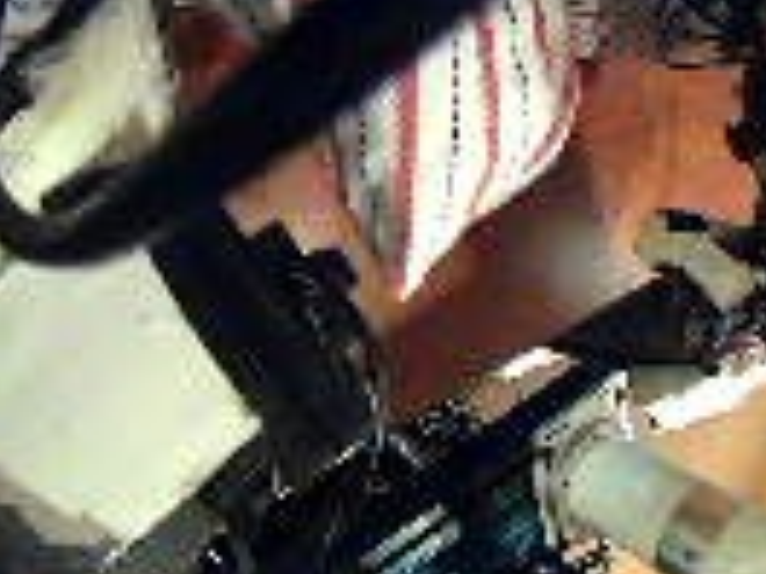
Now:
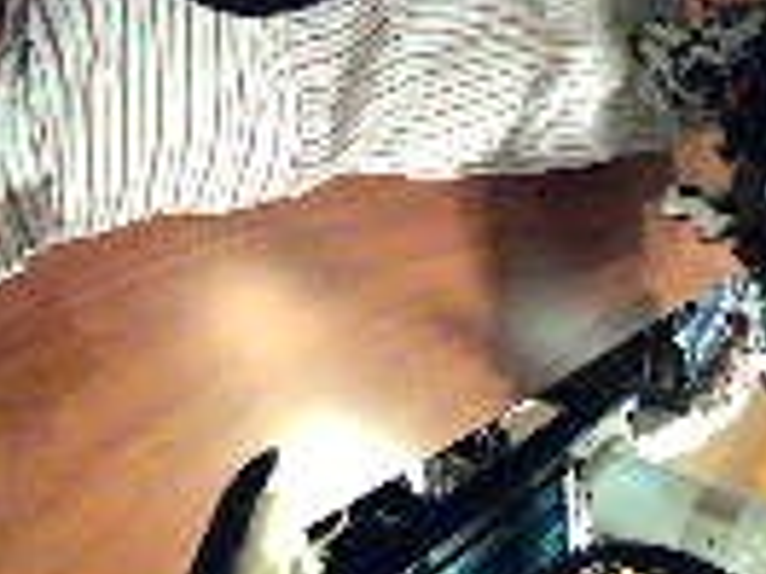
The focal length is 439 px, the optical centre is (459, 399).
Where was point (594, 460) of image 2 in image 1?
[572, 447]
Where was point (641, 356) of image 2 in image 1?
[660, 311]
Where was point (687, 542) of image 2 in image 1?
[662, 554]
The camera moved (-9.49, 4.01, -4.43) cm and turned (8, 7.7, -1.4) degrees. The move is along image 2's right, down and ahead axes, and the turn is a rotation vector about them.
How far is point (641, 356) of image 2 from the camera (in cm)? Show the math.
Match in image 1: (660, 311)
Lens distortion: too large to triangulate
Depth by eye ≈ 84.4 cm
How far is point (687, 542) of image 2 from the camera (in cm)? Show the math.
Match in image 1: (662, 554)
Lens distortion: too large to triangulate
Depth by eye ≈ 38.0 cm
